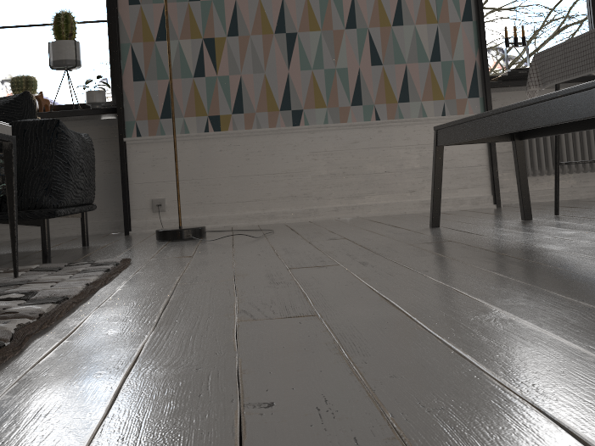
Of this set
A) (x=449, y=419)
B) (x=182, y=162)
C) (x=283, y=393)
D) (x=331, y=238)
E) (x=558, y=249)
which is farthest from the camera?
(x=182, y=162)

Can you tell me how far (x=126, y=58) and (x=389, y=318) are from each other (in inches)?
142

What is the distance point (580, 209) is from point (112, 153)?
9.37 feet

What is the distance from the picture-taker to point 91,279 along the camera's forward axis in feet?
7.00

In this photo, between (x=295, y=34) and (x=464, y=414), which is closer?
(x=464, y=414)

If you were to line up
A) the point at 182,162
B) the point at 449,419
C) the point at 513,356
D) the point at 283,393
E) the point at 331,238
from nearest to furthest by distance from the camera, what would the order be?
the point at 449,419, the point at 283,393, the point at 513,356, the point at 331,238, the point at 182,162

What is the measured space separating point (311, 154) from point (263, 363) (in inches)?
144

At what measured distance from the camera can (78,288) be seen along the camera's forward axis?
75.0 inches

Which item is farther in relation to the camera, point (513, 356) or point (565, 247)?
point (565, 247)

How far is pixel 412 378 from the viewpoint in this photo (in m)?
1.00

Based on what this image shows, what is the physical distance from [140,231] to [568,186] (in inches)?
112

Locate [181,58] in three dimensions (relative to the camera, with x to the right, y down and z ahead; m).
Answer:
(-0.73, -1.03, 4.60)

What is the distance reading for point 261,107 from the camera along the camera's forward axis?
15.3 feet

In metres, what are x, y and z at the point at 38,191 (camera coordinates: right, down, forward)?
(-1.04, -0.13, 2.96)

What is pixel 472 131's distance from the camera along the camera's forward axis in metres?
2.89

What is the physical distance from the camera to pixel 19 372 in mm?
1143

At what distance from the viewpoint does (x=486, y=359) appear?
1059mm

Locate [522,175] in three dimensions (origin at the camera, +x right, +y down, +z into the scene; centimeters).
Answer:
(101, -22, 345)

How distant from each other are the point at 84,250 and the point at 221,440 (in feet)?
9.31

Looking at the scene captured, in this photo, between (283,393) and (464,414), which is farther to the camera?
(283,393)

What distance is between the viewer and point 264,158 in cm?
468

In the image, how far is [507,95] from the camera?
16.7 feet

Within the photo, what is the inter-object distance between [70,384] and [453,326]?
619 millimetres
